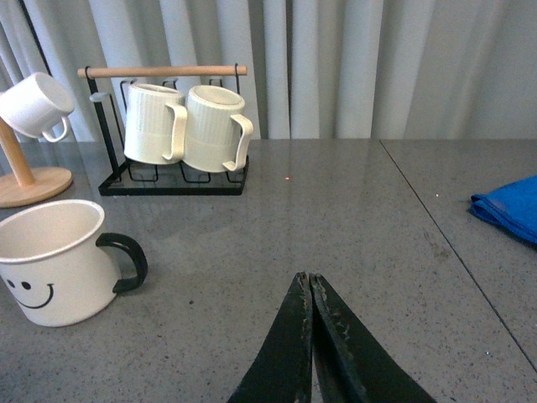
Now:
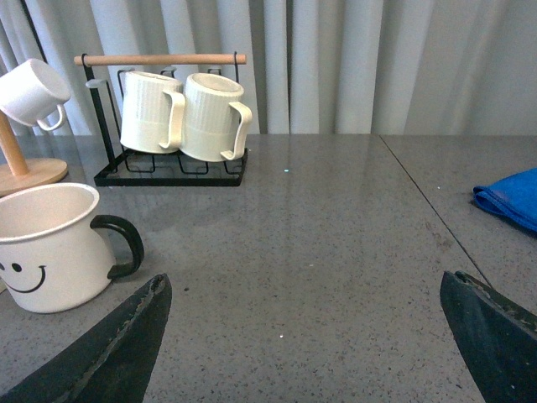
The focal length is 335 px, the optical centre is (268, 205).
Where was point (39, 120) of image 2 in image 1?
[44, 132]
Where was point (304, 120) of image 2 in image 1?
[305, 124]
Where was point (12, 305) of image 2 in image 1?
[23, 319]
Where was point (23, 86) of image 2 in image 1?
[29, 100]
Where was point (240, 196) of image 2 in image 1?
[242, 206]
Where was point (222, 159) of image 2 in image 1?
[224, 169]
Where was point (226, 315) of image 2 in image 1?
[229, 328]
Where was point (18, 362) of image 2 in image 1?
[31, 377]
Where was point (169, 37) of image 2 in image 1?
[170, 44]
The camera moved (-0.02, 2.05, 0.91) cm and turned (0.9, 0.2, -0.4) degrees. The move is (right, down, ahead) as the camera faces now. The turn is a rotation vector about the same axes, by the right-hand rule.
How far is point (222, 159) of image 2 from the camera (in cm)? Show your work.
Same point in image 1: (224, 169)
Lens distortion: small
Corrected for the turn = (224, 169) rotated by (-0.9, -0.2, 0.4) degrees = (223, 174)
Shift in y = 174 - 159 = 15 px
Pixels from centre = 174 - 205 = -31 px
Depth = (focal length * move down - pixels from centre * move ahead) / shift = (335 * 2.05 - (-31) * 0.91) / 15 = (686.75 - (-28.21)) / 15 = 714.96 / 15 = 47.7 cm
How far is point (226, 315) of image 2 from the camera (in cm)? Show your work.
Same point in image 1: (229, 328)
Lens distortion: small
Corrected for the turn = (229, 328) rotated by (-0.9, -0.2, 0.4) degrees = (227, 334)
Shift in y = 334 - 315 = 19 px
Pixels from centre = 334 - 205 = 129 px
Depth = (focal length * move down - pixels from centre * move ahead) / shift = (335 * 2.05 - 129 * 0.91) / 19 = (686.75 - 117.39) / 19 = 569.36 / 19 = 30.0 cm
